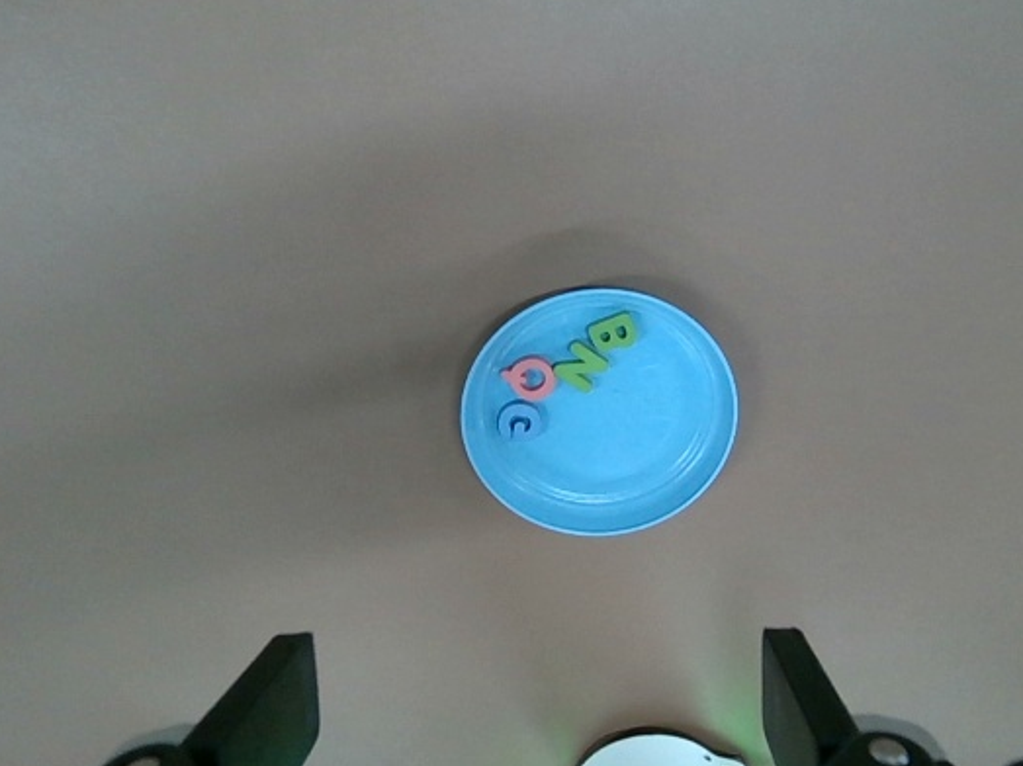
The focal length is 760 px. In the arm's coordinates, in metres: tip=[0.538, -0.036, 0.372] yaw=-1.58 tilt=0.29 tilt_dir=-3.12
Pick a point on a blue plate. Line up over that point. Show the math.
Blue plate: pixel (599, 399)
Spot straight below the gripper: (561, 235)
Offset right in the picture ≈ 0.025 m
Offset up in the picture ≈ -0.121 m
Picture right, in the arm's axes = (cos(yaw), sin(yaw)) = (cos(-1.58), sin(-1.58)) = (-0.009, -1.000)
Picture up, in the arm's axes = (-sin(yaw), cos(yaw)) = (1.000, -0.009)
Move = offset right × picture right + offset up × picture up = 0.025 × (-0.009, -1.000) + (-0.121) × (1.000, -0.009) = (-0.121, -0.024) m
New position = tip + move = (0.538, -0.036) + (-0.121, -0.024) = (0.417, -0.060) m
Length of the move = √((-0.121)² + (-0.024)²) = 0.123 m
Lined up already (within 0.02 m)? 0.123 ≥ 0.02, so no
